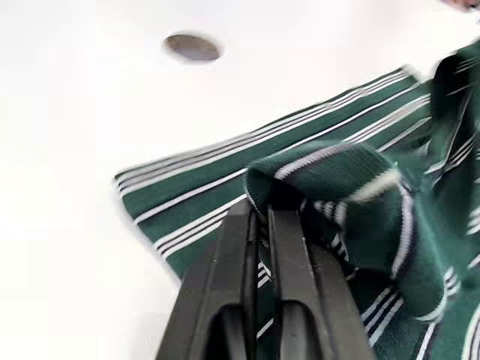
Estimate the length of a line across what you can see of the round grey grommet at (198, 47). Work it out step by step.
True size ≈ 6.0 cm
Edge pixels: (163, 44), (221, 50)
Apparent size = √((221 − 163)² + (50 − 44)²) = 58 px
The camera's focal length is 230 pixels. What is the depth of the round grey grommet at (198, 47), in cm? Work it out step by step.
Depth = focal length × true size ÷ apparent size = 230 × 6.0 ÷ 58 = 23.8 cm
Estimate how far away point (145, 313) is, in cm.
11.2
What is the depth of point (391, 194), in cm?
6.7
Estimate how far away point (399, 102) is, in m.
0.259
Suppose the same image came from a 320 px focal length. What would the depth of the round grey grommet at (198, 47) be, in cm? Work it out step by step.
Depth = focal length × true size ÷ apparent size = 320 × 6.0 ÷ 58 = 33.1 cm
